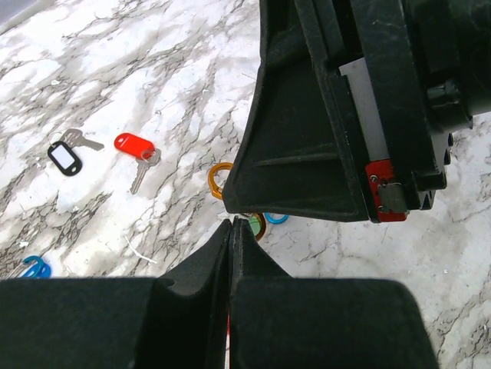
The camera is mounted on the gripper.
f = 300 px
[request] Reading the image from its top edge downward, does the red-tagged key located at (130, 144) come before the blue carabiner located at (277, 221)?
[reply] Yes
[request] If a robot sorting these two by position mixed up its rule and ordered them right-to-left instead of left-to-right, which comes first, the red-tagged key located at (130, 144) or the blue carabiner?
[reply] The blue carabiner
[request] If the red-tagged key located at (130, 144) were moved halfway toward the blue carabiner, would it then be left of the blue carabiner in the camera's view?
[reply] Yes
